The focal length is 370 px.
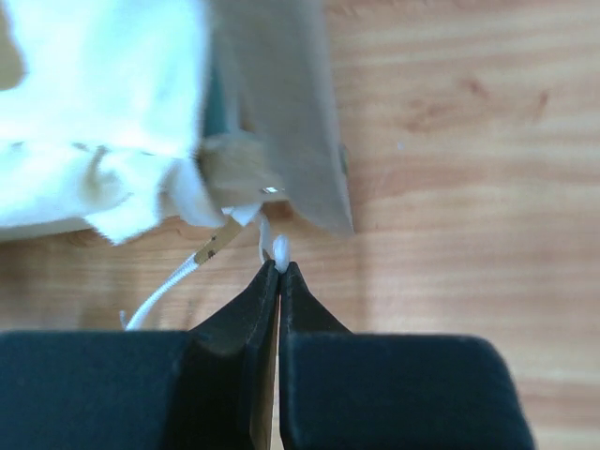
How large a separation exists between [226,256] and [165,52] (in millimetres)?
160

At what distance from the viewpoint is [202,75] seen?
0.101m

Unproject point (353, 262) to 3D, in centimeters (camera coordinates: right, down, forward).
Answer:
(3.5, 2.5, 22.6)

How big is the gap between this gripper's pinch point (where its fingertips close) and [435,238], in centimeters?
11.5

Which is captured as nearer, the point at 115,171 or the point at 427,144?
the point at 115,171

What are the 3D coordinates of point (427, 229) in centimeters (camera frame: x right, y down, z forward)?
(7.9, 0.4, 22.1)

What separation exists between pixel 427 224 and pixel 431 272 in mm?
29

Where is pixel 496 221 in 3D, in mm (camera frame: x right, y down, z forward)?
(118, 0, 215)

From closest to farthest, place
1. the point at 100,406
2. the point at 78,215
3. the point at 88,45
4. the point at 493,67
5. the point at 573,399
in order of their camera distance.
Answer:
the point at 100,406, the point at 88,45, the point at 78,215, the point at 573,399, the point at 493,67

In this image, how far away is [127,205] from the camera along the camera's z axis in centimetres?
11.0

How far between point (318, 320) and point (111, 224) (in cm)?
7.2

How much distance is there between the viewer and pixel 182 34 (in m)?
0.095

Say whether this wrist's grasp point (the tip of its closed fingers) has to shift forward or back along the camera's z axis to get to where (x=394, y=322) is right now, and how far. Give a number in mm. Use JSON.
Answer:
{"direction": "forward", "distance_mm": 70}

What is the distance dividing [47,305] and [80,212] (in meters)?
0.198

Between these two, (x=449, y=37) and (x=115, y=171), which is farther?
(x=449, y=37)

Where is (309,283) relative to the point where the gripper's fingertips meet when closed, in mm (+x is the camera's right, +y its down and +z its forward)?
(14, 19, 80)

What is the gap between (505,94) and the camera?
0.723 ft

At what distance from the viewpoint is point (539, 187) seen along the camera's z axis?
0.213 m

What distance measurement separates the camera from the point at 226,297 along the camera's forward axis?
23.7 centimetres

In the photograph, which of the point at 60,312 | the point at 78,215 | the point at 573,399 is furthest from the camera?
the point at 60,312

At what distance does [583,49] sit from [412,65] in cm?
9.9

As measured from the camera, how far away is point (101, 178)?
0.104 meters

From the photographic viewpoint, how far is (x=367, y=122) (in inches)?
9.18

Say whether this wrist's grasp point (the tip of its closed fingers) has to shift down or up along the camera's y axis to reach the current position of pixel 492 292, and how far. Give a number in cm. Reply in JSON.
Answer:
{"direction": "down", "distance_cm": 2.1}

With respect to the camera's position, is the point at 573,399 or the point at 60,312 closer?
the point at 573,399

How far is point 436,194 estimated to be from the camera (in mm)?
222
